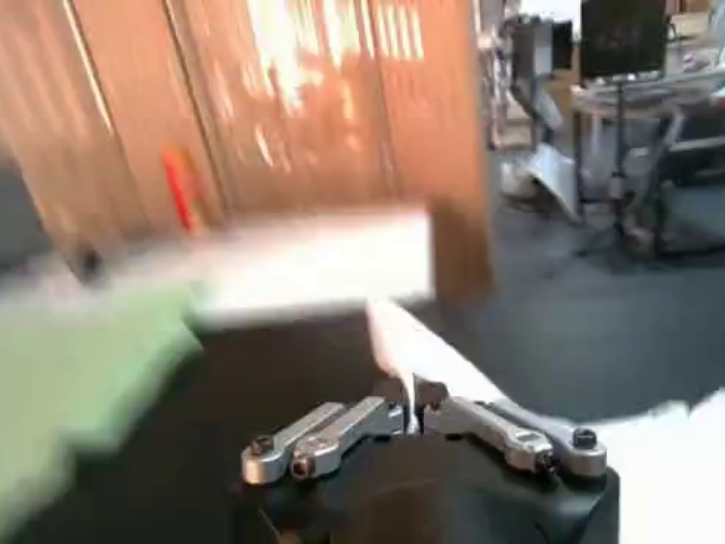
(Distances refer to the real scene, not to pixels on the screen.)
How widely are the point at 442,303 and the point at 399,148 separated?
68.2 cm

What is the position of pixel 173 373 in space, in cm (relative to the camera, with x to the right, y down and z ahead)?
(-23.0, 12.3, 60.4)

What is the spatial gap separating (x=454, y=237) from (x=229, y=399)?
75.0 centimetres

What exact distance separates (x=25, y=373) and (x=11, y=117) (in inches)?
40.36

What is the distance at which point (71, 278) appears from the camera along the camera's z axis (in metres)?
1.02

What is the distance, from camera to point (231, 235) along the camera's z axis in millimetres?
1147

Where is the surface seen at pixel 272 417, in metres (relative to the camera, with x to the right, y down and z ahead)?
(-0.089, 0.144, 0.487)

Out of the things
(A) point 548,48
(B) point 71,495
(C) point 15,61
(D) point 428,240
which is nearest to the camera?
(B) point 71,495

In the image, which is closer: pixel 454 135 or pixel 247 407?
pixel 247 407

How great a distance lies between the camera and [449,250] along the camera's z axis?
1173 mm

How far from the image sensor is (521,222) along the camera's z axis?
11.167 feet

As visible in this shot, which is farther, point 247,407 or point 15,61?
point 15,61

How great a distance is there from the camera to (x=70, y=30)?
49.14 inches

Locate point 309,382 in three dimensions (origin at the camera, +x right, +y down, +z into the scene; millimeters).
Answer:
(-57, 120, 533)

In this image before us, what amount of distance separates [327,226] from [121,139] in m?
0.68

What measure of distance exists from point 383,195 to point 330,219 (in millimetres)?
198

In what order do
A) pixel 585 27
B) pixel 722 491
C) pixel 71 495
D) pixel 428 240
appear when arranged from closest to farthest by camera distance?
pixel 722 491 < pixel 71 495 < pixel 428 240 < pixel 585 27

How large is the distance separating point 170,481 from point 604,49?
231.9cm

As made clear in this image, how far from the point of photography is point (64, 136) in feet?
4.43

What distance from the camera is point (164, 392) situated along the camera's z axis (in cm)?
56.5

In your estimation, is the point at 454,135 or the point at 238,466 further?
the point at 454,135

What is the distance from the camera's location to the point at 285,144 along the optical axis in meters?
1.30

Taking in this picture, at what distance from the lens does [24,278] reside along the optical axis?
1.09 meters
